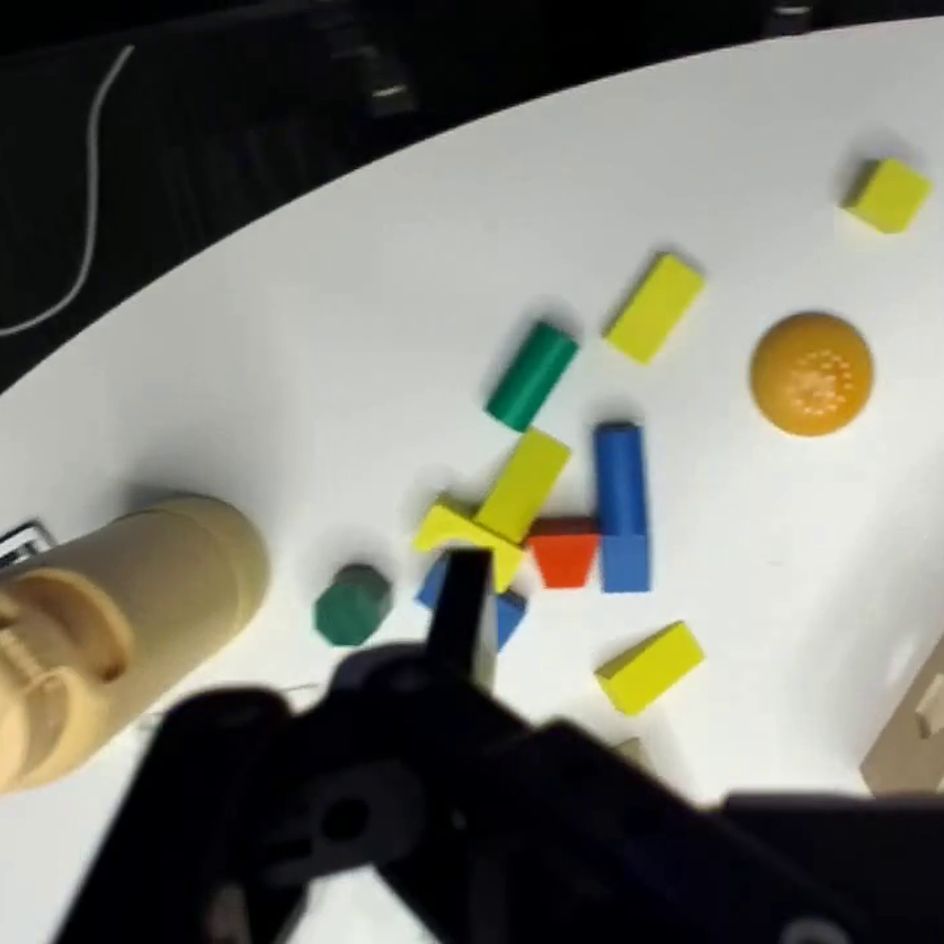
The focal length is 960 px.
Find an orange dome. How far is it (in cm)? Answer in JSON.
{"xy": [810, 374], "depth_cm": 54.4}
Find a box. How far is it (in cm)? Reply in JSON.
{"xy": [909, 761], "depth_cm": 55.3}
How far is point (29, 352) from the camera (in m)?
1.392
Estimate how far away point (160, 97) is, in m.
1.333
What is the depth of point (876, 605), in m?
0.579
